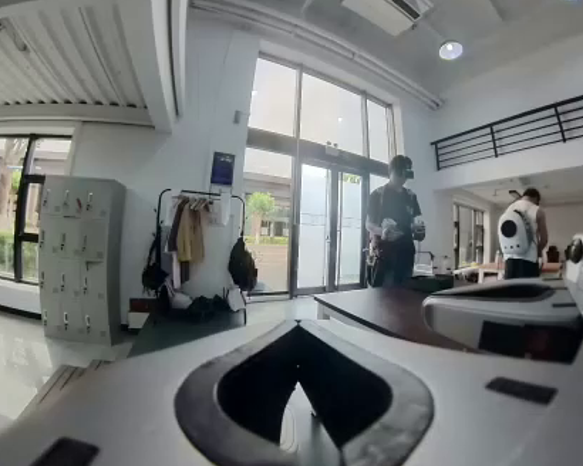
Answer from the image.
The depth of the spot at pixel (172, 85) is 183 cm.
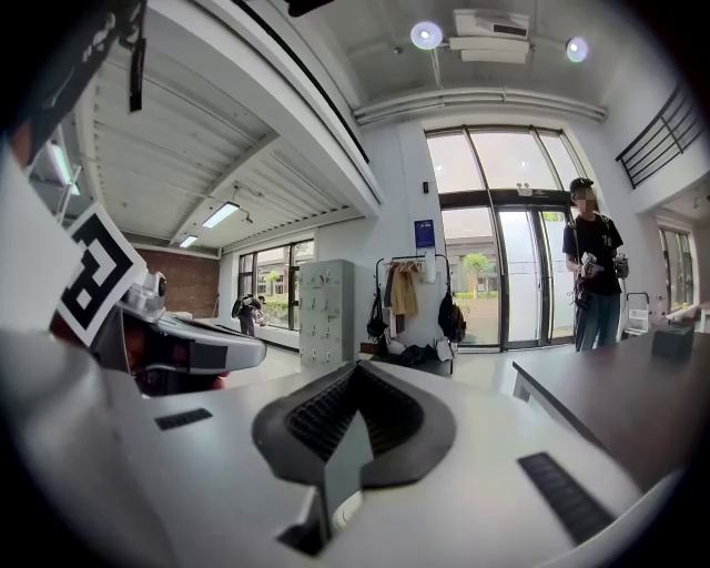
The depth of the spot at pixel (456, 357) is 213 cm.
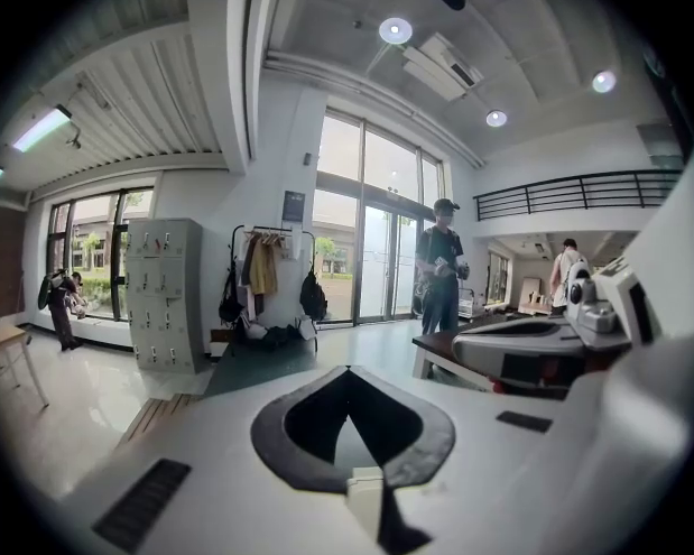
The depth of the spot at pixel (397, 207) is 330 cm.
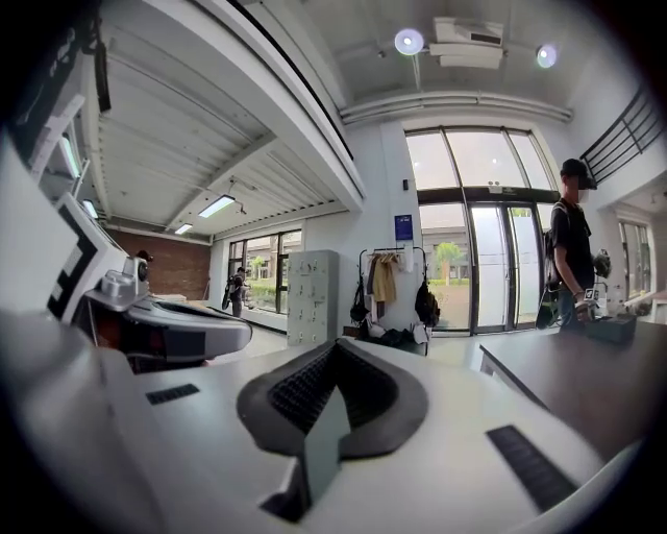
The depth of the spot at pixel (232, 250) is 500 cm.
